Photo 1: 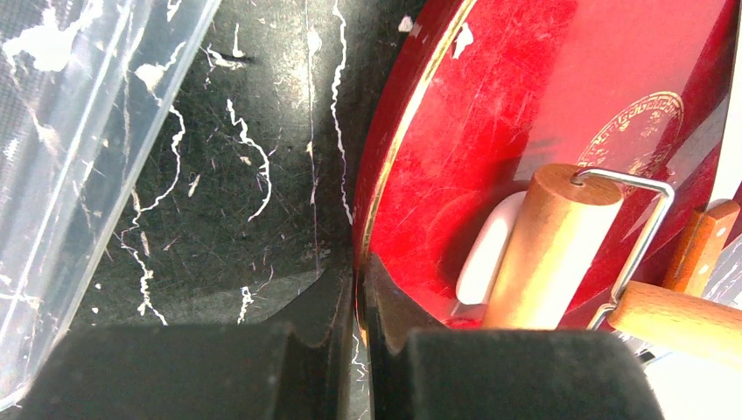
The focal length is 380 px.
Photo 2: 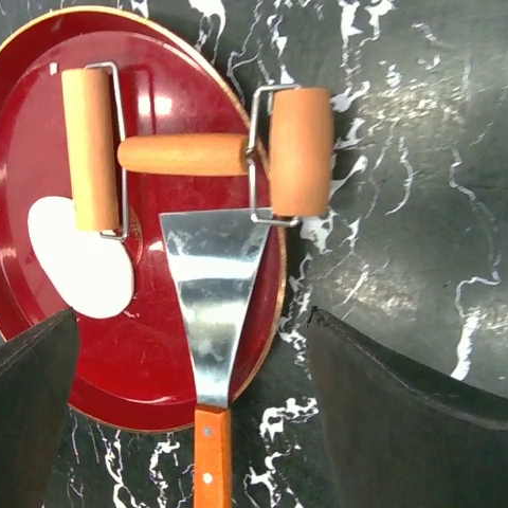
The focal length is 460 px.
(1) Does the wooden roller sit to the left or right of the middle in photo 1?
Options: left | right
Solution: right
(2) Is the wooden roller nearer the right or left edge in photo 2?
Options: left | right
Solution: left
